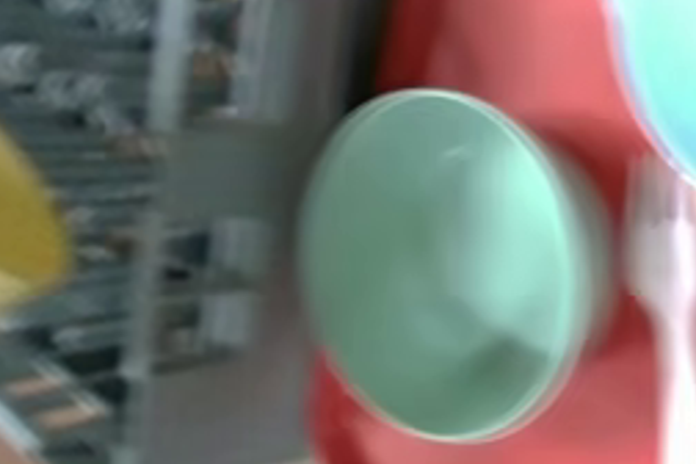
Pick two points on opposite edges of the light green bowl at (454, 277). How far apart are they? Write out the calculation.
Real size: about 11.7 cm
Edges: (313, 177), (578, 357)
Apparent size = sqrt((578 - 313)^2 + (357 - 177)^2) = 320 px
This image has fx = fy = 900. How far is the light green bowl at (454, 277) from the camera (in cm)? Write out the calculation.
Distance from the camera = focal length * real size / apparent size = 900 * 11.7 / 320 = 32.9 cm
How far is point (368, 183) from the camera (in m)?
0.337
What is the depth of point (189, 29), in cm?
29.3
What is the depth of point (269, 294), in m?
0.364
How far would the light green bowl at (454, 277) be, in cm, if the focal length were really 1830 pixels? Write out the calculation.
Distance from the camera = focal length * real size / apparent size = 1830 * 11.7 / 320 = 66.9 cm
